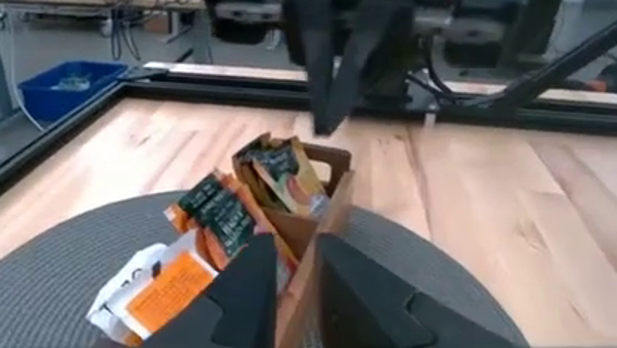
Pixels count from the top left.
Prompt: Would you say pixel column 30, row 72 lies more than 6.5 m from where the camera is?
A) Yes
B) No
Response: B

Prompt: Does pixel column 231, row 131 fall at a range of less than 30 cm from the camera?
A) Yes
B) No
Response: B

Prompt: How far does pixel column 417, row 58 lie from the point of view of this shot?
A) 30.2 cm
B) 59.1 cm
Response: A

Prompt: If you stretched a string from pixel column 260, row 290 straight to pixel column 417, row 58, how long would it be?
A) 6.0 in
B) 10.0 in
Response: B

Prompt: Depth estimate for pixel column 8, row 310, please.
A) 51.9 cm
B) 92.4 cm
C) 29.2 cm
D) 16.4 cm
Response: C

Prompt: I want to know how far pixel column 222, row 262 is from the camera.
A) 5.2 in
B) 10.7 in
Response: B

